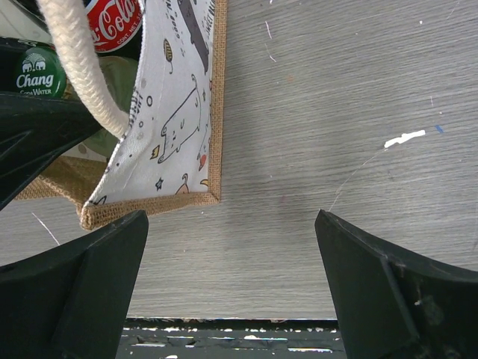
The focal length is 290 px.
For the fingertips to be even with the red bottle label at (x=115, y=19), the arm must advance nine centimetres.
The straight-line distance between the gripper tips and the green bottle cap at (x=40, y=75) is eleven centimetres.
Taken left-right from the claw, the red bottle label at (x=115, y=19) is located six centimetres left.
